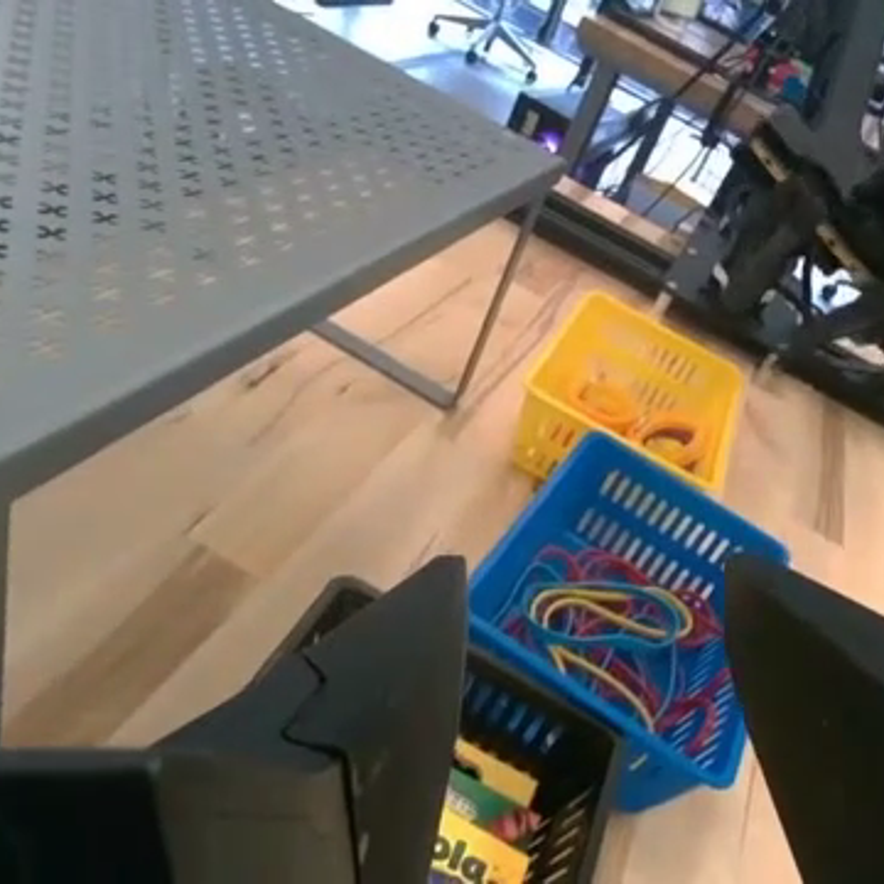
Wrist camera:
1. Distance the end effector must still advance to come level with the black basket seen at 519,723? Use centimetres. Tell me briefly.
Roughly 12.8 cm.
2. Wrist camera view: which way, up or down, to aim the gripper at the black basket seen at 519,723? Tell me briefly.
Needs to go down.
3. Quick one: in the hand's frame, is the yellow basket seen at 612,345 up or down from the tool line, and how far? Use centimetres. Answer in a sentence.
Shift 5.9 cm down.
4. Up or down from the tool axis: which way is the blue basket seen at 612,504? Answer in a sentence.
Go down.
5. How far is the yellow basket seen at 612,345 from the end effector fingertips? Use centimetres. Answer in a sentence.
It's 42.8 cm.
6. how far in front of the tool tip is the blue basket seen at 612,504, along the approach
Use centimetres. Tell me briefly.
27.4 cm forward.
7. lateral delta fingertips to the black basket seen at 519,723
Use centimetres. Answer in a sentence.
My estimate is 1.5 cm left.
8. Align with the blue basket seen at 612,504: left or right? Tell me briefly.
My answer: right.
